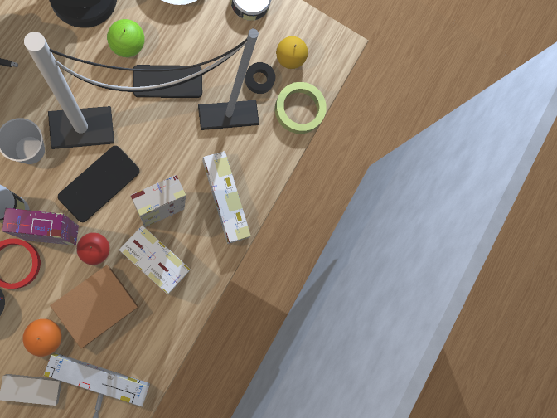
Does the point at x=546, y=282 lie farther from the camera than the point at x=47, y=352?
Yes
Less than 0.8 metres between the lens and the box at x=97, y=379?
No
What is the Euclidean distance between the box at x=97, y=379 and the point at x=253, y=112?
0.61 metres
